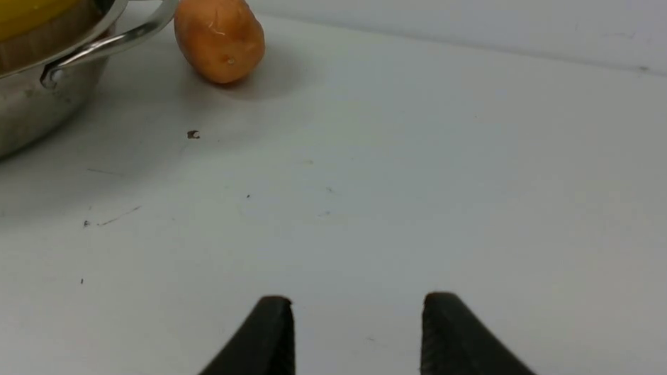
What's the depth to the spot at (483, 191) in centimeters? 40.0 cm
From this vantage point, how far off is the spot at (27, 273) in centimeters? 32.5 cm
Now determine: the spot at (357, 256) or the spot at (401, 14), which is farther from the camera? the spot at (401, 14)
Is the distance from the camera to the spot at (209, 20) smaller than the distance from the camera to the spot at (8, 192)? Return a boolean. false
The spot at (357, 256) and the spot at (102, 1): distance in centimeters? 25.0 cm
